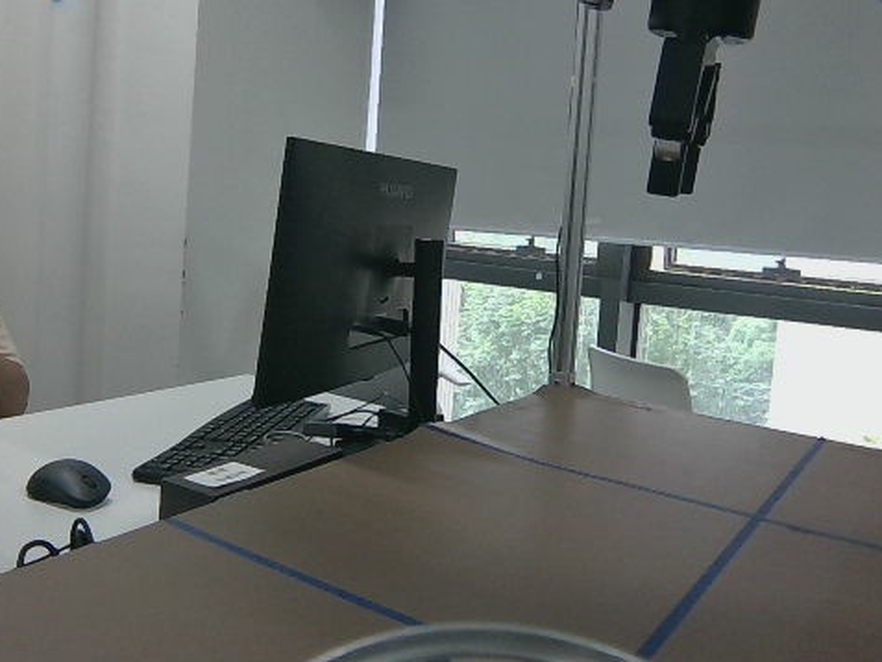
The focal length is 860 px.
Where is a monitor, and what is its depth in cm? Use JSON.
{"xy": [352, 302], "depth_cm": 113.7}
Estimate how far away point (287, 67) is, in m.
2.60
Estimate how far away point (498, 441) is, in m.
1.03
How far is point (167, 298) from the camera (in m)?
2.34
